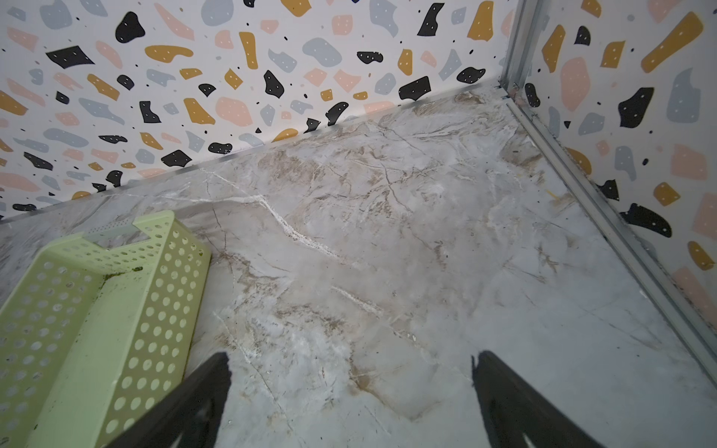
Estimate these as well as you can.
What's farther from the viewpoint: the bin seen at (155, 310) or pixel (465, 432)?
bin seen at (155, 310)
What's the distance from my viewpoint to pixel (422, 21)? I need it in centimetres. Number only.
38.4
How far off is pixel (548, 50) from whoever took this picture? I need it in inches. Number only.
14.9
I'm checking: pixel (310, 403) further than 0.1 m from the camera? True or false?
True.
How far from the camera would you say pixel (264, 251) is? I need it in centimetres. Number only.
35.8
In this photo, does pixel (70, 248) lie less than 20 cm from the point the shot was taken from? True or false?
False.
